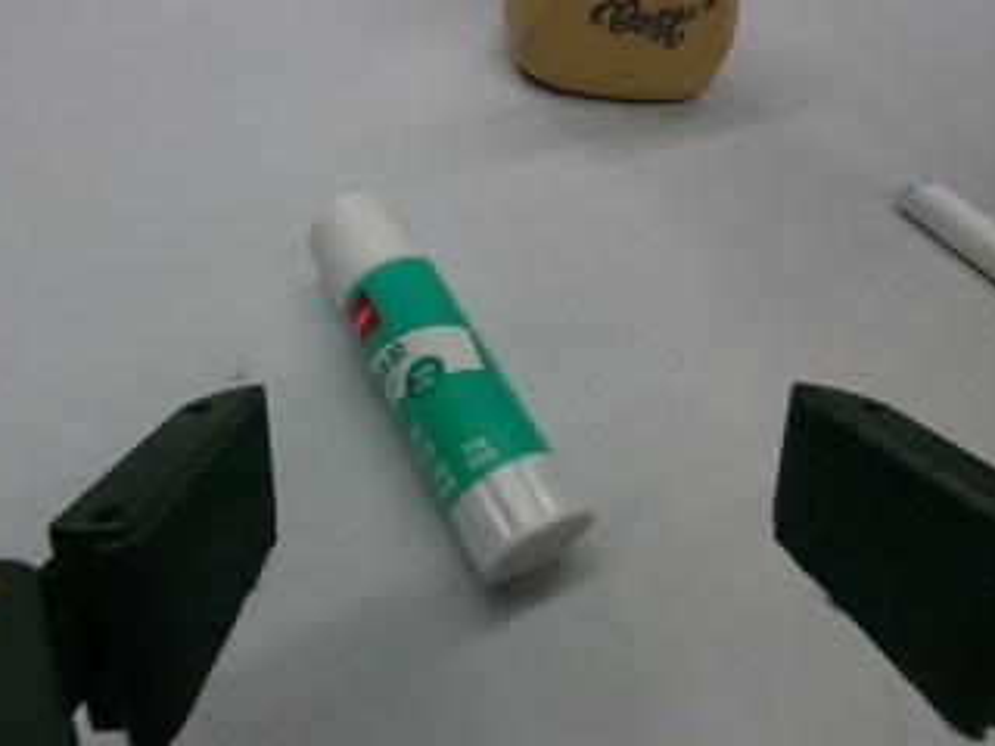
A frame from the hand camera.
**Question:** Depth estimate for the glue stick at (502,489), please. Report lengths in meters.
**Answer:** I'd say 0.126 m.

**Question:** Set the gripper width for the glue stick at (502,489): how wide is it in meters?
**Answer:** Maybe 0.024 m.

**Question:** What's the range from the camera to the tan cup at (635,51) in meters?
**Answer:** I'd estimate 0.228 m.

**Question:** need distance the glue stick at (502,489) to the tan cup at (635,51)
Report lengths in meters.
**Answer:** Straight line: 0.173 m.

